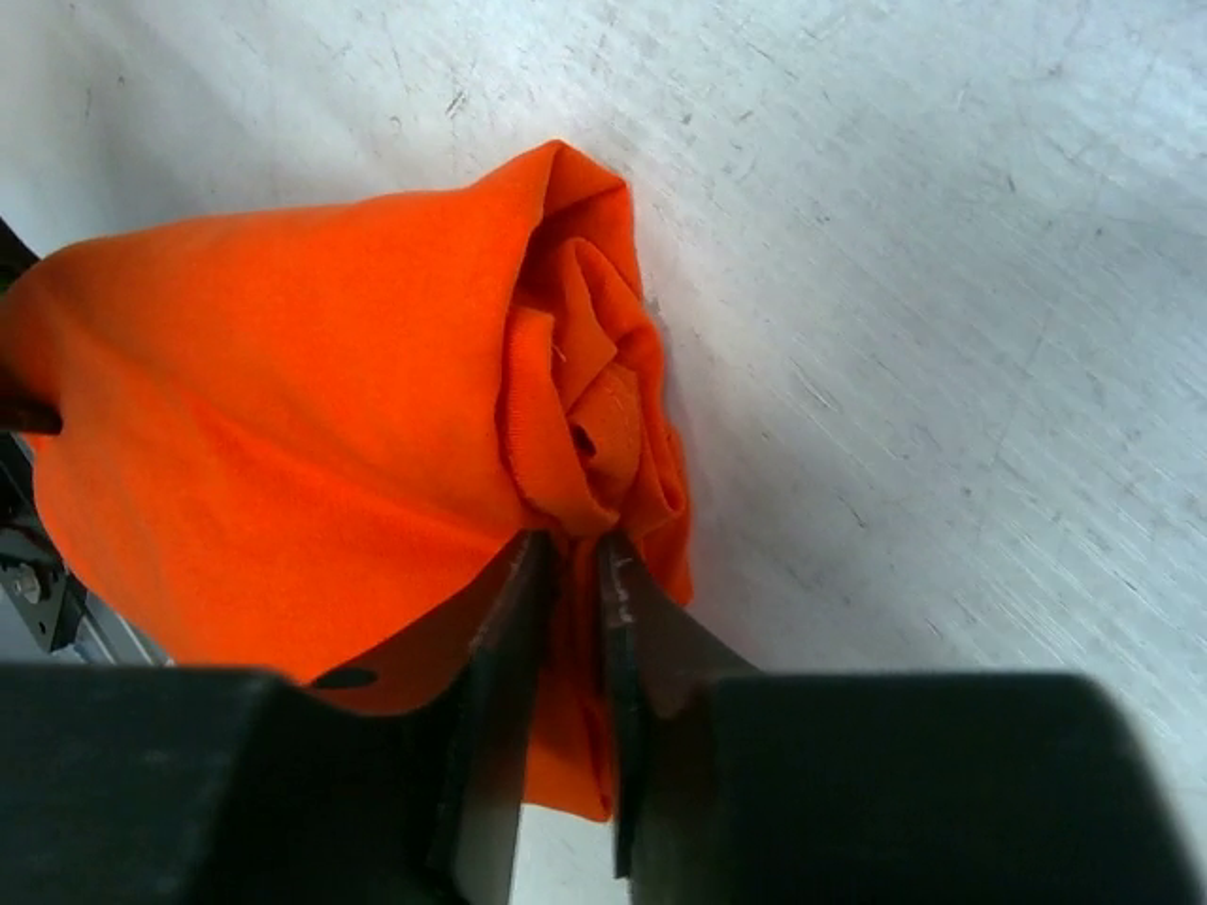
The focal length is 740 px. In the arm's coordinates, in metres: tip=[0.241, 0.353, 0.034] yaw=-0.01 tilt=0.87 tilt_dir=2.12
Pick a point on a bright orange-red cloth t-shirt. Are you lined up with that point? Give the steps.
Bright orange-red cloth t-shirt: pixel (321, 404)
Where the gripper would land if lowered straight down: (619, 526)
Offset right in the picture ≈ -0.034 m
Offset up in the picture ≈ 0.029 m
Picture right, in the arm's axes = (cos(yaw), sin(yaw)) = (cos(-0.01), sin(-0.01)) = (1.000, -0.010)
Picture up, in the arm's axes = (-sin(yaw), cos(yaw)) = (0.010, 1.000)
Move = offset right × picture right + offset up × picture up = -0.034 × (1.000, -0.010) + 0.029 × (0.010, 1.000) = (-0.034, 0.029) m
Goal = tip + move = (0.241, 0.353) + (-0.034, 0.029) = (0.207, 0.382) m
Length of the move = √((-0.034)² + 0.029²) = 0.045 m
Lined up (within 0.02 m)? 0.045 ≥ 0.02, so no
